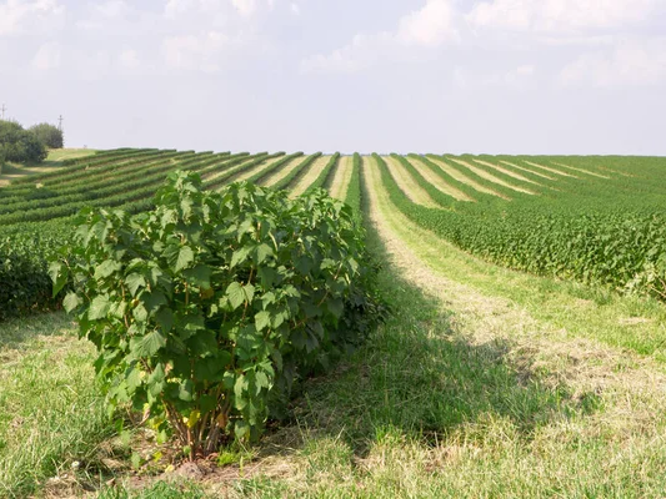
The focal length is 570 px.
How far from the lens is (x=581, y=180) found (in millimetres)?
54181

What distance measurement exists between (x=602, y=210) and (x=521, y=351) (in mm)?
22976

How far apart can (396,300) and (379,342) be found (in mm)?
3788

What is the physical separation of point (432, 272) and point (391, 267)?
161cm

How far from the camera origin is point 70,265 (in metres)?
4.60

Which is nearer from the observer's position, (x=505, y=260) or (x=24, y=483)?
(x=24, y=483)

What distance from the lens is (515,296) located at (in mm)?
12087

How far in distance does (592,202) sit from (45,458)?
36372 millimetres

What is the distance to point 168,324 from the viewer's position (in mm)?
3937

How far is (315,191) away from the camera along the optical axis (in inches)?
274

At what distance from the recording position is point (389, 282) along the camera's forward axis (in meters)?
14.4

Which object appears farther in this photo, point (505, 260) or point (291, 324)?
point (505, 260)

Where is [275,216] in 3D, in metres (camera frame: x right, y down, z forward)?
(-0.48, -0.28, 4.79)

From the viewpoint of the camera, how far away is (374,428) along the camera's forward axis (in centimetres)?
481

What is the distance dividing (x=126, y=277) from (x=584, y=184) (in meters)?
53.2

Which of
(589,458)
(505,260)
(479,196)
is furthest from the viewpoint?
(479,196)

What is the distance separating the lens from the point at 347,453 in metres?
4.35

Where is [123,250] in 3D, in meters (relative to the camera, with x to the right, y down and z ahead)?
(-1.47, 0.00, 4.06)

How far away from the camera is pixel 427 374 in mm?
5914

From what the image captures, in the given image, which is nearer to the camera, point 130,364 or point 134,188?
point 130,364

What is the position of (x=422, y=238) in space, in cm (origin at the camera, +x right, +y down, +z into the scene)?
(456, -54, 2904)

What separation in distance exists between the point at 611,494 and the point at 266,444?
8.55ft

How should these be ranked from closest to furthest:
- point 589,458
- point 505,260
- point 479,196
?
1. point 589,458
2. point 505,260
3. point 479,196
